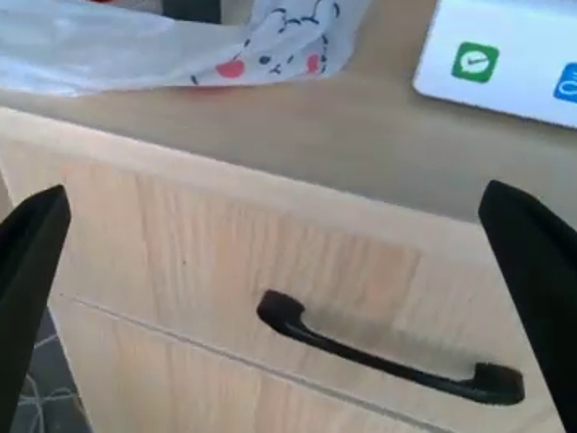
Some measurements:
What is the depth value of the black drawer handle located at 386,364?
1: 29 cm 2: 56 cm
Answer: 1: 29 cm
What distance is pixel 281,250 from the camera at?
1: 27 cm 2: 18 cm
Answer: 1: 27 cm
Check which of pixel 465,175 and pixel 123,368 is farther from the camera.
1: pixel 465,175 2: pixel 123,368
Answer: 2: pixel 123,368
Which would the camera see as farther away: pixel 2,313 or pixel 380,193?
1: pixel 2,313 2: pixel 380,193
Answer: 2: pixel 380,193
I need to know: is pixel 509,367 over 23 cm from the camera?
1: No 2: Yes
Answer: 2: Yes
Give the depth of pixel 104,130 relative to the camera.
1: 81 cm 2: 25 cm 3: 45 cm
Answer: 2: 25 cm
